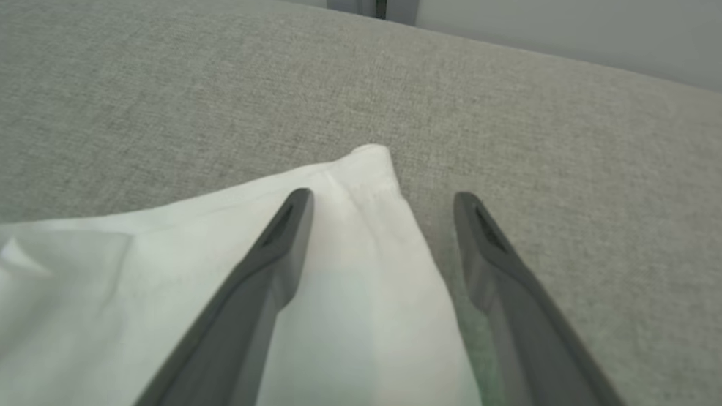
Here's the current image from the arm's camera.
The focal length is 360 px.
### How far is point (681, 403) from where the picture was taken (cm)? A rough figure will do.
10

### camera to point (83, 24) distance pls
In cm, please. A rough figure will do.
17

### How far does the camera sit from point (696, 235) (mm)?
125

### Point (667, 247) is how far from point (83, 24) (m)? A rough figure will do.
0.27

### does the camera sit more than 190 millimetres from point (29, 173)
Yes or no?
No.

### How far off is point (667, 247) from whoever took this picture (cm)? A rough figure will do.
12

